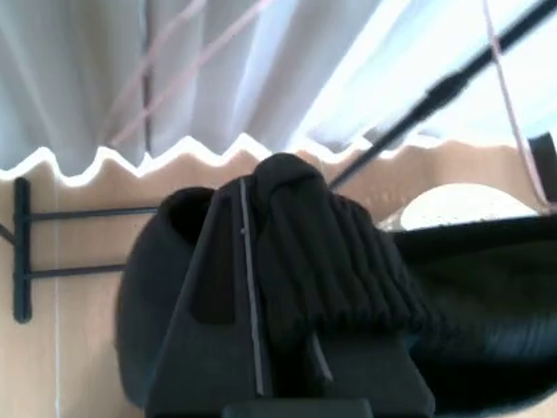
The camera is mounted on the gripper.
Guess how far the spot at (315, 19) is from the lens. 34.2 in
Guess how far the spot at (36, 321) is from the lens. 41.9 in
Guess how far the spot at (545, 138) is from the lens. 65.2 in
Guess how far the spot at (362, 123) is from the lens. 53.8 in
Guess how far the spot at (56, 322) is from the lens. 42.4 in
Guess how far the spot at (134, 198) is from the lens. 49.3 in
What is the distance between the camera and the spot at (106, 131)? 45.3 in
